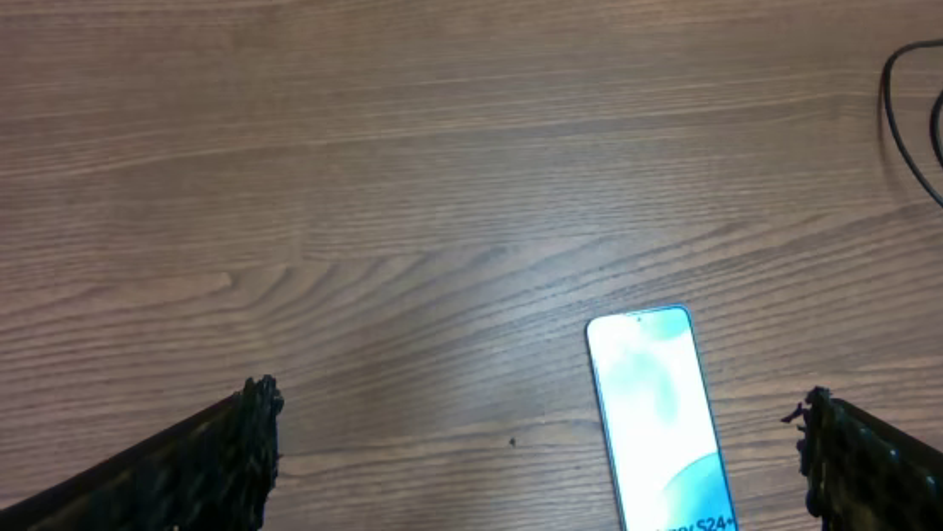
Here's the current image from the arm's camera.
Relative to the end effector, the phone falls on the right.
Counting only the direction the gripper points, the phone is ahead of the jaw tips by 7 inches.
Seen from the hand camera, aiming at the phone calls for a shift down.
